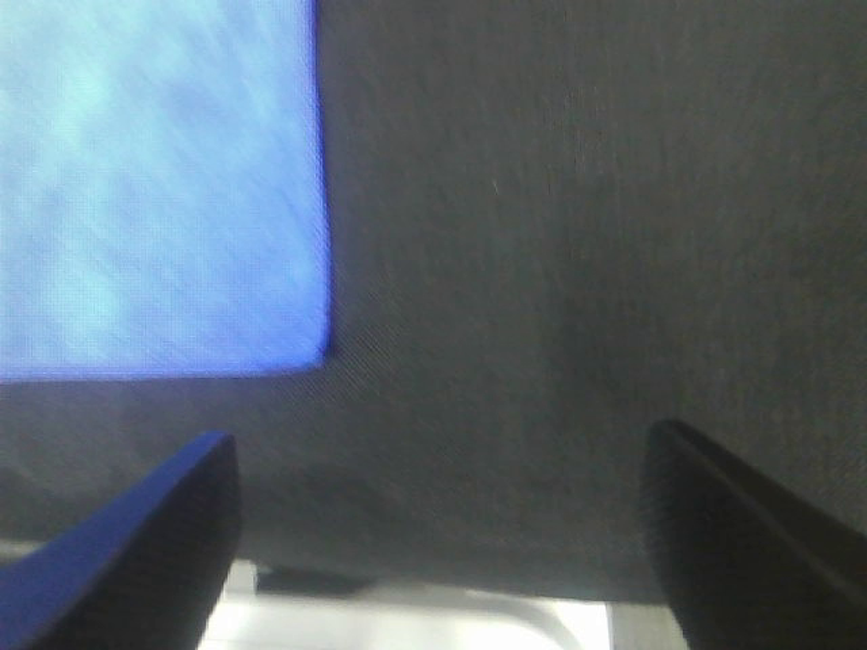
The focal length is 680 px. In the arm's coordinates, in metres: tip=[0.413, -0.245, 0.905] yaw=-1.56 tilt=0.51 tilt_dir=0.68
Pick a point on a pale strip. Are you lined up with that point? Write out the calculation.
Pale strip: pixel (408, 624)
Where the gripper would land: (549, 395)
Gap right in the picture ≈ -0.060 m
Gap up in the picture ≈ -0.099 m
Picture right, in the arm's axes = (cos(yaw), sin(yaw)) = (cos(-1.56), sin(-1.56)) = (0.011, -1.000)
Picture up, in the arm's axes = (-sin(yaw), cos(yaw)) = (1.000, 0.011)
Move = gap right × picture right + gap up × picture up = -0.060 × (0.011, -1.000) + (-0.099) × (1.000, 0.011) = (-0.100, 0.059) m
New position = tip + move = (0.413, -0.245) + (-0.100, 0.059) = (0.313, -0.186) m
Distance to move = √((-0.100)² + 0.059²) = 0.116 m
Lined up (within 0.02 m)? 0.116 ≥ 0.02, so no
